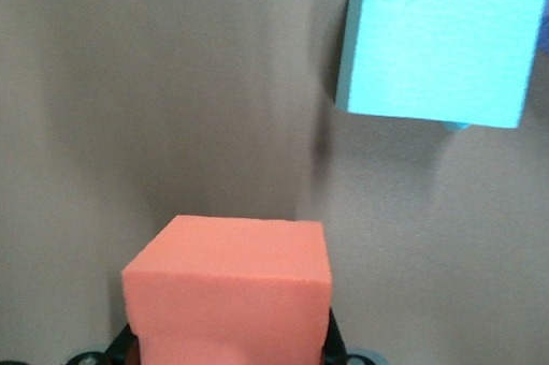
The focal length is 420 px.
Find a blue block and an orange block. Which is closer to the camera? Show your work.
Blue block: pixel (444, 14), depth ≈ 13.9 cm
Orange block: pixel (229, 294), depth ≈ 11.8 cm
Compare the depths: 11.8 < 13.9
Closer to the camera: orange block
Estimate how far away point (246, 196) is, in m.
0.22
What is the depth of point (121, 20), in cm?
21.0
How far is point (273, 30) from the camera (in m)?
0.20
